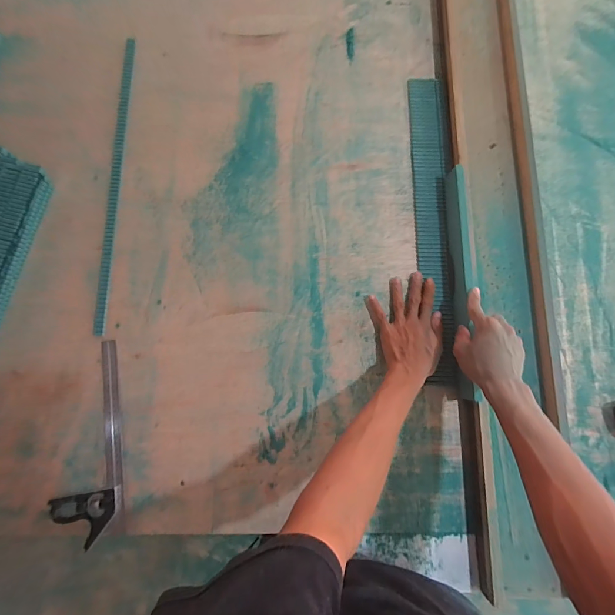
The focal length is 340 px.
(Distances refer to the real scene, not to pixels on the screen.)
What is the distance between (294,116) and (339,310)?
15.23 inches

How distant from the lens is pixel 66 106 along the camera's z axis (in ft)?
2.03

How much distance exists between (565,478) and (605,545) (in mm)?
58

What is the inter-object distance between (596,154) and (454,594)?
0.80 metres

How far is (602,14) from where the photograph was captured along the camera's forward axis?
70.4cm

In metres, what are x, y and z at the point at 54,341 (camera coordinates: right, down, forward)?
(-0.422, 0.057, 0.562)

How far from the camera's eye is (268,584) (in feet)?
0.78

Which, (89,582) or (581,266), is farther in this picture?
(89,582)

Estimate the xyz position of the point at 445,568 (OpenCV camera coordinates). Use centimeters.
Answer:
(21.5, 40.7, 52.4)

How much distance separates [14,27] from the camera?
626 millimetres

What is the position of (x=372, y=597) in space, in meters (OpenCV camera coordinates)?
(0.079, 0.352, 0.410)

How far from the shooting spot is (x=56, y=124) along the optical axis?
61.0 cm

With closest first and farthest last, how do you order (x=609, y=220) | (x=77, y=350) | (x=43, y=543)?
(x=77, y=350) → (x=609, y=220) → (x=43, y=543)

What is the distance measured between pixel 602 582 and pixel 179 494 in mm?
519

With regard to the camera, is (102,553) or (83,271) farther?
(102,553)

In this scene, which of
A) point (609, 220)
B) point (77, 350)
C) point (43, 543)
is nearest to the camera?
point (77, 350)

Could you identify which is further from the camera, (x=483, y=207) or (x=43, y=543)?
(x=43, y=543)

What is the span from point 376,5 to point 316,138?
32.8 centimetres

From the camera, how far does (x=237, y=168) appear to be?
63.1cm

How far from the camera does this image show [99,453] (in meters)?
0.54

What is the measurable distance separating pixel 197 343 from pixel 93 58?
0.57 m

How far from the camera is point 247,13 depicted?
67.1cm

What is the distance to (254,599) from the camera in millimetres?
228
